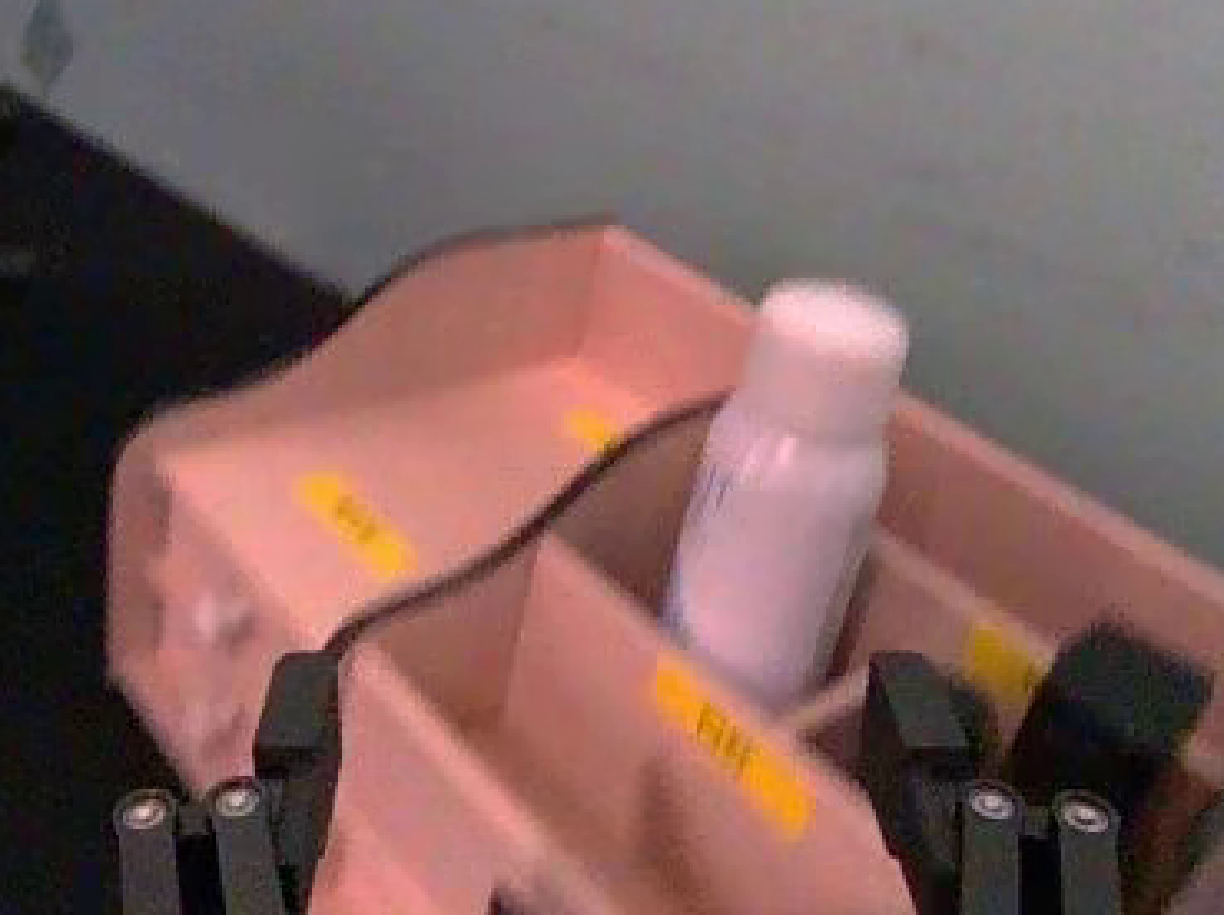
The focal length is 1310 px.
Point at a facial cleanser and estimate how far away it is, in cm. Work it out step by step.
Pixel: (787, 492)
Opposite edges: (733, 683), (844, 284)
Apparent span = √((844 - 733)² + (683 - 284)²) = 414 px
True span ≈ 10.0 cm
Depth = focal length × true span / apparent span = 1310 × 10.0 / 414 = 31.6 cm
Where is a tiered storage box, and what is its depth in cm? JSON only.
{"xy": [482, 644], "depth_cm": 35.1}
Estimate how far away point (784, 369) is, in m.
0.294
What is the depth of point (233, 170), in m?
0.768
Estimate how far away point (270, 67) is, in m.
0.722
